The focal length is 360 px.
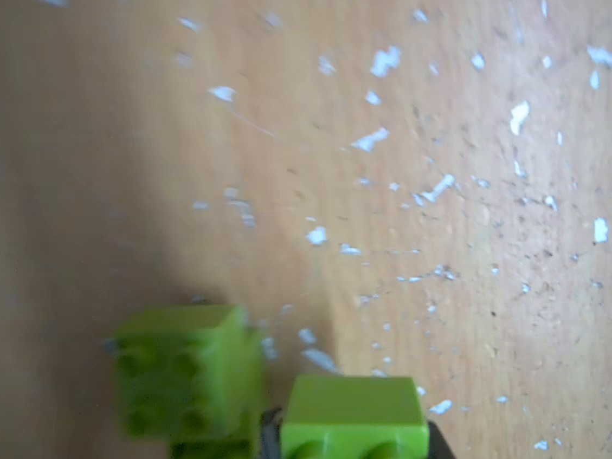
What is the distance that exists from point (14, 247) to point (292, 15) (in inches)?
4.84

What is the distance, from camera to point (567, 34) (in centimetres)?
11.0

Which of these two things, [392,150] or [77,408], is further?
[77,408]

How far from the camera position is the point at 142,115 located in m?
0.130

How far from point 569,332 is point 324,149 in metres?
0.109

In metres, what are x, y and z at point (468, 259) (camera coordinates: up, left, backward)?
(-0.010, -0.058, -0.124)

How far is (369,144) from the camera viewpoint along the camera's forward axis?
122mm

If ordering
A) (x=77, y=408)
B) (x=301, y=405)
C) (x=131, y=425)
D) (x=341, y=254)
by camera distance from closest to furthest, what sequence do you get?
(x=301, y=405)
(x=131, y=425)
(x=341, y=254)
(x=77, y=408)

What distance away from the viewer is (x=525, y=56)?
112mm

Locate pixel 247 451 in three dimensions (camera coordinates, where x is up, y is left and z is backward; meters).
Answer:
(-0.067, 0.018, -0.119)

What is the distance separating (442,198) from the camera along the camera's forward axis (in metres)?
0.122

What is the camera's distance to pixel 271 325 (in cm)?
13.6

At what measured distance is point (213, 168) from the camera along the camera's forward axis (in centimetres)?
13.0

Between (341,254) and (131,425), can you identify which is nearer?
(131,425)

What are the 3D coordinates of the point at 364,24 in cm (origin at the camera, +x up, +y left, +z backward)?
(6.2, -2.0, -11.7)

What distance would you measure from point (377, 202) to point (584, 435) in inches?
4.66

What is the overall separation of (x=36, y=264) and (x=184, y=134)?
70mm

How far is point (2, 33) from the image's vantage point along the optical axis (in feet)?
0.429

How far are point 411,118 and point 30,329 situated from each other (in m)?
0.155

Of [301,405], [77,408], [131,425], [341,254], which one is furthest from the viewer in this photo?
[77,408]

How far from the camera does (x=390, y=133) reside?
121mm

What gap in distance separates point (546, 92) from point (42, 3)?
165 mm

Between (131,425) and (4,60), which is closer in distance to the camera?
(131,425)
